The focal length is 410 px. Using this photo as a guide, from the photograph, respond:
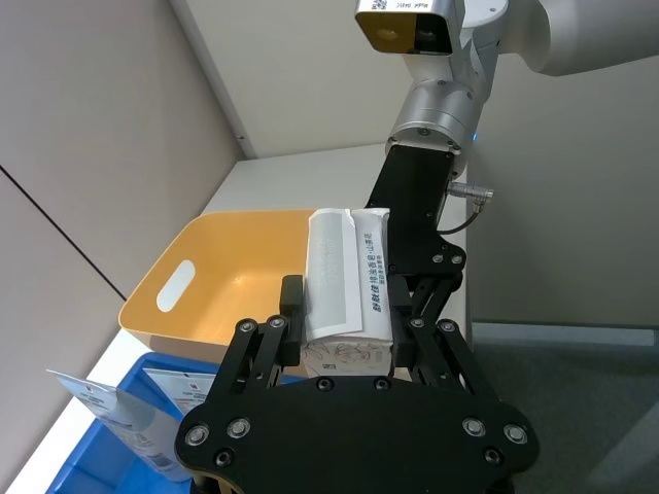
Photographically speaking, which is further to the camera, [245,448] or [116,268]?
[116,268]

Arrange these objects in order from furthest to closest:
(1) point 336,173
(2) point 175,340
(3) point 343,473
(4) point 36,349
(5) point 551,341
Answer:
(5) point 551,341, (1) point 336,173, (4) point 36,349, (2) point 175,340, (3) point 343,473

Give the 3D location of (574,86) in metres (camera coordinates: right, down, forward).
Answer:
(0.420, -0.275, 0.685)

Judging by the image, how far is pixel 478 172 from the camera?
843 millimetres

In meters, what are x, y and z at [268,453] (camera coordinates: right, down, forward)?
(-0.015, 0.051, 0.101)

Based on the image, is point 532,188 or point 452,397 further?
point 532,188

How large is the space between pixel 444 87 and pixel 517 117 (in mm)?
559

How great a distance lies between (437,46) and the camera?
8.46 inches

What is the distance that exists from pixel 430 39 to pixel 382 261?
122mm

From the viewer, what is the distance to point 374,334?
0.508ft

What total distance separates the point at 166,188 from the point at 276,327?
62.2 cm

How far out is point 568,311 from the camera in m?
1.102

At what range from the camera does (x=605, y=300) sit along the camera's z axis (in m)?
1.041

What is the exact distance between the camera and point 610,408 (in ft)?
3.356

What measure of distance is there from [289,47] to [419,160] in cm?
57.4

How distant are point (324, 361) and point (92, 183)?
0.520 m

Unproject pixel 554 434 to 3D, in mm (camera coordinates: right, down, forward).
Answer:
(563, 467, 997)

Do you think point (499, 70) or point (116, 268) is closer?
point (116, 268)

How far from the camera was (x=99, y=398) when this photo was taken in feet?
1.011

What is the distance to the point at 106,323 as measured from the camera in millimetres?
583

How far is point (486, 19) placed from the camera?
0.907 ft

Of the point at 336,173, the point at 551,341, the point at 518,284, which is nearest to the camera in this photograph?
the point at 336,173

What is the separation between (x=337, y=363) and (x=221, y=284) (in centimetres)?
44.5
